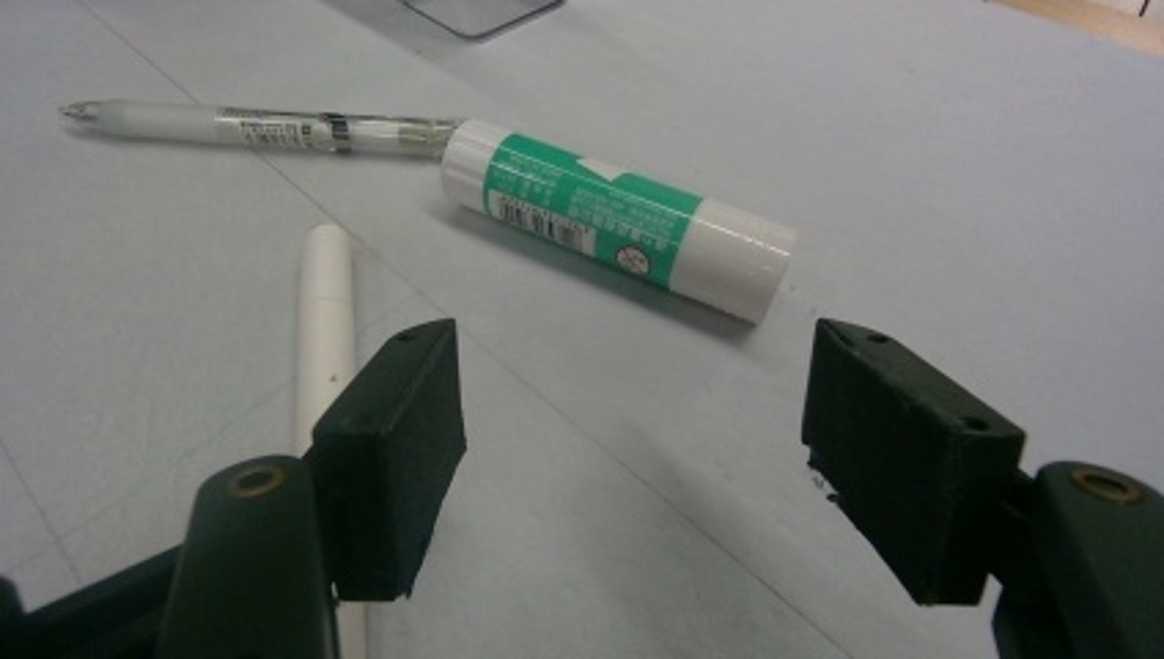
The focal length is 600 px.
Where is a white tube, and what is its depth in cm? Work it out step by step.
Position in the image: (684, 240)
Edges: (445, 153), (779, 278)
Apparent size = √((779 - 445)² + (278 - 153)²) = 357 px
Real size ≈ 9.6 cm
Depth = focal length · real size / apparent size = 600 · 9.6 / 357 = 16.1 cm
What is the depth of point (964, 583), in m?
0.07
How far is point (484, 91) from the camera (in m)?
0.22
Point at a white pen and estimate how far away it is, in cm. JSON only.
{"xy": [322, 130], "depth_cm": 18.9}
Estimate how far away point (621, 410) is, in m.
0.14
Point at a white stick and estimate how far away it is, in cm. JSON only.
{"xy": [325, 374], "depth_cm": 13.3}
